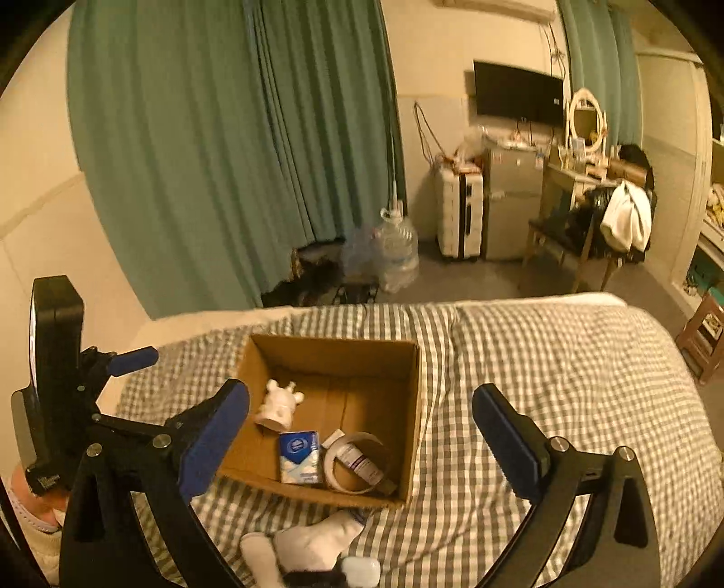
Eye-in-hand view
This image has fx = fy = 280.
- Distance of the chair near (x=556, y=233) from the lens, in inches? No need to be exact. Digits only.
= 46
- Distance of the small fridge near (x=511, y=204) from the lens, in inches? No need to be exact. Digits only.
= 59
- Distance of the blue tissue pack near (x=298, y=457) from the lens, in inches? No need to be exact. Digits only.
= 12
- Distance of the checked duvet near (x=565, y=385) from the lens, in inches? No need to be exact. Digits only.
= 13
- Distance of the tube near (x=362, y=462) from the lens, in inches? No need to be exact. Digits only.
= 12
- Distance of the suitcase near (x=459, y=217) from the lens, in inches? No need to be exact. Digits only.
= 63
